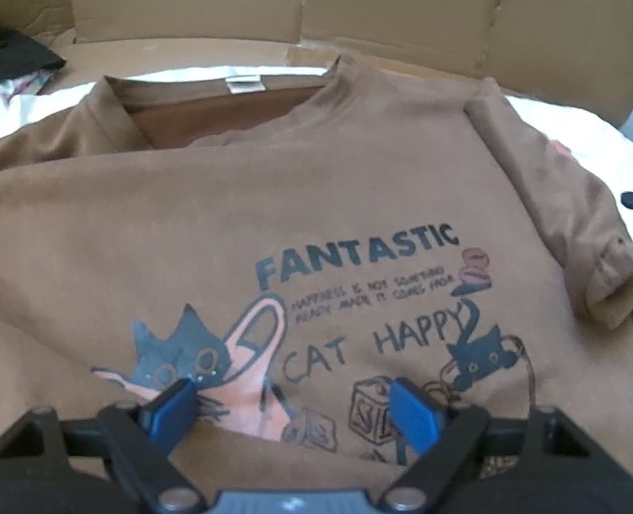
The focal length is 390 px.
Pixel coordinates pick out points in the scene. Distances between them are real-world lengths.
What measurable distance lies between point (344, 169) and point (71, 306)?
0.549 ft

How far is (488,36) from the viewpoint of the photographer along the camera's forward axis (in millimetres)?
345

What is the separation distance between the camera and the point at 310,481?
0.12 m

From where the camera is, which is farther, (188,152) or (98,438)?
(188,152)

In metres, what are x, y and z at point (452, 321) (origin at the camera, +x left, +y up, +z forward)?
(-0.067, -0.030, 0.182)

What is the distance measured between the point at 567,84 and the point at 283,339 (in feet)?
1.48

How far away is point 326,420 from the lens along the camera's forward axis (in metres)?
0.15

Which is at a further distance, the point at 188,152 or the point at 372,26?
the point at 372,26

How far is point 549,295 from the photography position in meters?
0.20

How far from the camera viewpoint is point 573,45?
320 mm

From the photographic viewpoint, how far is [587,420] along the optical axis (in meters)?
0.16

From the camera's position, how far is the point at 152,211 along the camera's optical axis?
0.630 ft

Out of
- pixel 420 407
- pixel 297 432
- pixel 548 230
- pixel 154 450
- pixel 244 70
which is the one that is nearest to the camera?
pixel 154 450

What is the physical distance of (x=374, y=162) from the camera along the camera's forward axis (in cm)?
23.6

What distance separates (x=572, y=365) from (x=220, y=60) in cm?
38.6

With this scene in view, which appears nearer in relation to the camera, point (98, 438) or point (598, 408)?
point (98, 438)

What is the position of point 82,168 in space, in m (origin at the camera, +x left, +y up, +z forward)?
(0.130, 0.053, 0.187)

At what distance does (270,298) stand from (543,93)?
424 mm

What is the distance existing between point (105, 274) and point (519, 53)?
1.472 ft

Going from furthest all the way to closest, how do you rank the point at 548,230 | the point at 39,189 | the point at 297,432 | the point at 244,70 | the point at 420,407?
the point at 244,70, the point at 548,230, the point at 39,189, the point at 297,432, the point at 420,407

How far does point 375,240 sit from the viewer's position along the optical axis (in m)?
0.20

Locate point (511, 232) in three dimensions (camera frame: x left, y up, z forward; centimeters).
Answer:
(-12.4, 1.8, 22.5)

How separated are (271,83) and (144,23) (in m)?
0.23
